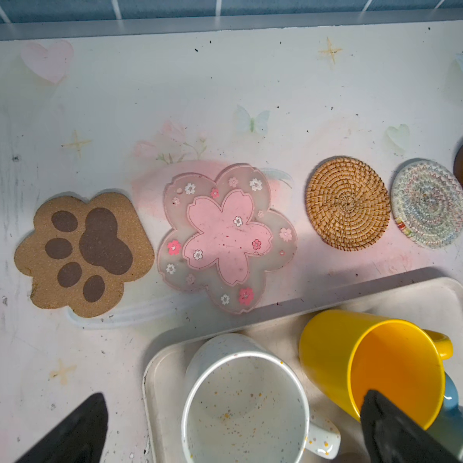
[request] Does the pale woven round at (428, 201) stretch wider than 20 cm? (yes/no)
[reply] no
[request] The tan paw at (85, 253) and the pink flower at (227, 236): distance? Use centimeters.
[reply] 15
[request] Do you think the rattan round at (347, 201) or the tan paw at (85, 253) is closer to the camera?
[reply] tan paw
